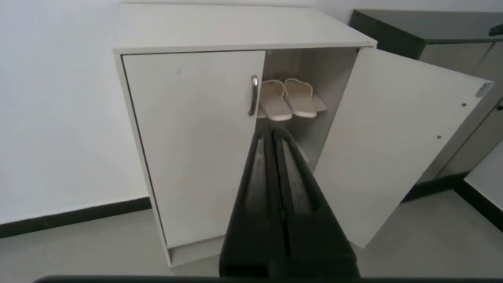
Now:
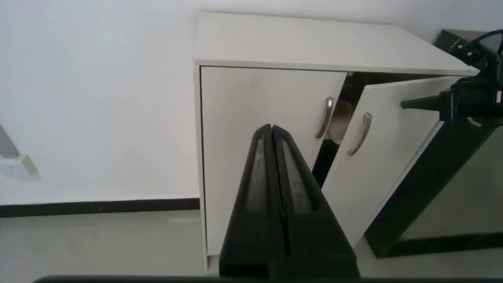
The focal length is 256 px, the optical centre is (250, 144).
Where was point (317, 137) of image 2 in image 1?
[250, 114]
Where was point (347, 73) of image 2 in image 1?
[266, 51]
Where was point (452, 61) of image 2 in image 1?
[355, 35]
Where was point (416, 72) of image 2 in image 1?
[326, 47]
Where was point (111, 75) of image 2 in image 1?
[35, 78]
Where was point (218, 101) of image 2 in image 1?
[147, 88]
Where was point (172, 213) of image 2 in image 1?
[128, 216]
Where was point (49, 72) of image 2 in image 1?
out of view
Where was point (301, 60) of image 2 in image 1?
[221, 43]
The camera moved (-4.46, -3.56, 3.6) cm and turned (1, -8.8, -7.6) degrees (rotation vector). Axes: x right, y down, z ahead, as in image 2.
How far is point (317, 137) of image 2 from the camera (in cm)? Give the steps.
Same point in image 1: (250, 114)
Lens distortion: small
Corrected for the turn = (250, 114) rotated by (-1, 8.8, 7.6) degrees = (293, 121)
Parallax in x = 293 - 317 = -24 px
Pixels from centre = 293 - 250 = 43 px
Depth = (focal length · move right - pixels from centre · move ahead) / parallax = (256 · (-4.46) - 43 · 3.6) / (-24) = (-1141.76 - 154.8) / (-24) = -1296.56 / (-24) = 54.0 cm
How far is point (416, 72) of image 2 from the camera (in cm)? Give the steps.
Same point in image 1: (326, 47)
Lens distortion: small
Corrected for the turn = (326, 47) rotated by (-1, 8.8, 7.6) degrees = (383, 60)
Parallax in x = 383 - 416 = -33 px
Pixels from centre = 383 - 250 = 133 px
Depth = (focal length · move right - pixels from centre · move ahead) / parallax = (256 · (-4.46) - 133 · 3.6) / (-33) = (-1141.76 - 478.8) / (-33) = -1620.56 / (-33) = 49.1 cm
